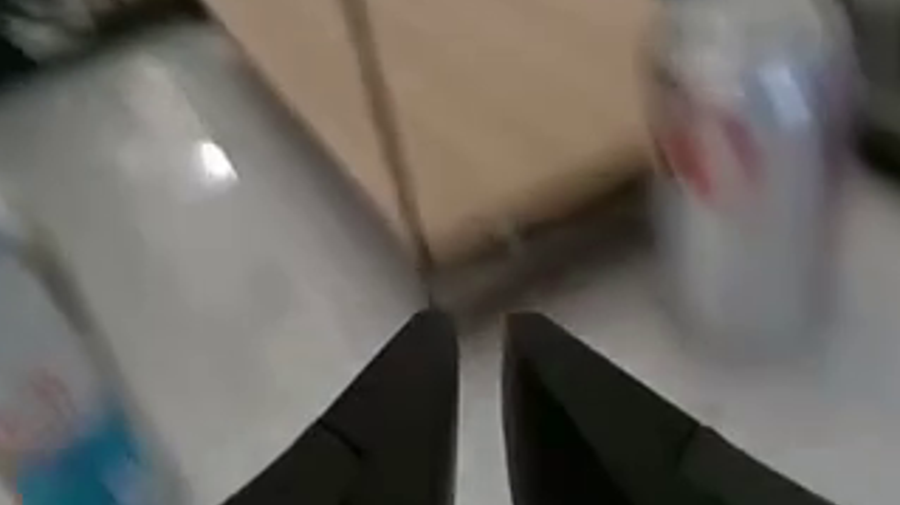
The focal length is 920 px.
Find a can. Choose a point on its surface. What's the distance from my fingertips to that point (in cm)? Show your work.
Where the fingertips would meet: pixel (486, 350), depth ≈ 10.9 cm
Can: pixel (751, 63), depth ≈ 27.9 cm
Forward = object depth - fingertip depth = 27.9 - 10.9 = 17.0 cm
Right of the fingertips ≈ 9.8 cm
Down from the fingertips ≈ -5.9 cm
Total distance = √(forward² + right² + down²) = √(17.0² + 9.8² + (-5.9)²) = 20.5 cm
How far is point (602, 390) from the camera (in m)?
0.08
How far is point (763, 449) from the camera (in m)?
0.30
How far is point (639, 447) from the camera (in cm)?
7.1
